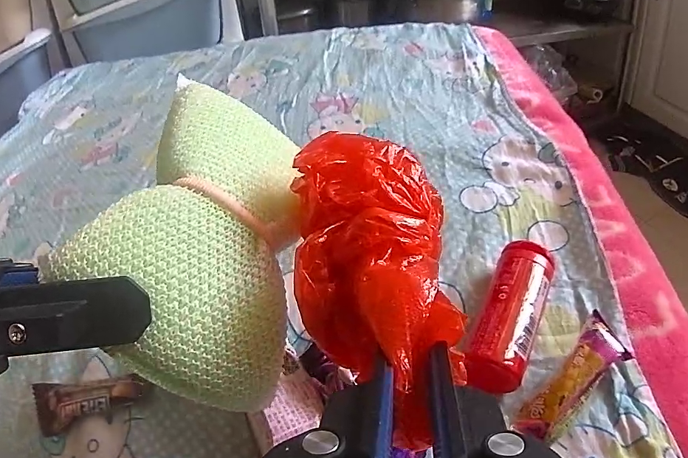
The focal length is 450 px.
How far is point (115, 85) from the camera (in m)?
0.570
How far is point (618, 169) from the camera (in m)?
1.331
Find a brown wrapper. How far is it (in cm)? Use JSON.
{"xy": [87, 400], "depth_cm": 19.7}
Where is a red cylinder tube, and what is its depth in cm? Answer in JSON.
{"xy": [506, 323], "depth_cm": 22.4}
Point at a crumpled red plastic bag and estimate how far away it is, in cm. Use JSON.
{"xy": [370, 239], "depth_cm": 12.9}
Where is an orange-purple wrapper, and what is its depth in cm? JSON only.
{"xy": [570, 378], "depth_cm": 19.9}
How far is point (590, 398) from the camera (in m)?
0.212
